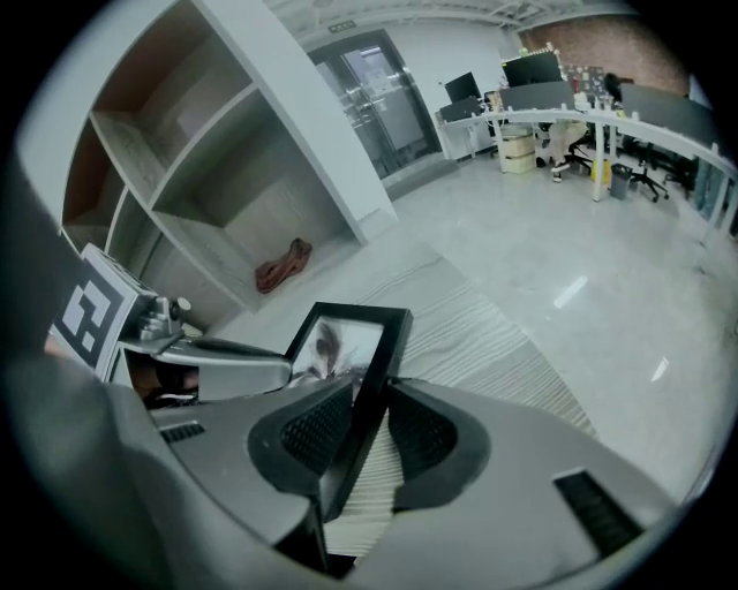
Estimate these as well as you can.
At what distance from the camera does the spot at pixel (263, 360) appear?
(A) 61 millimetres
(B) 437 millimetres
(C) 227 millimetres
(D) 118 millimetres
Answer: D
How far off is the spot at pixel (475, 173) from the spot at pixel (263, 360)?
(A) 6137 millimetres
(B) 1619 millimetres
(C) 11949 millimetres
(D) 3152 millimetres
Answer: D
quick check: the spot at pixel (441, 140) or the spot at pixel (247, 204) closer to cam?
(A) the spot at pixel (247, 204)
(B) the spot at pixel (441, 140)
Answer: A
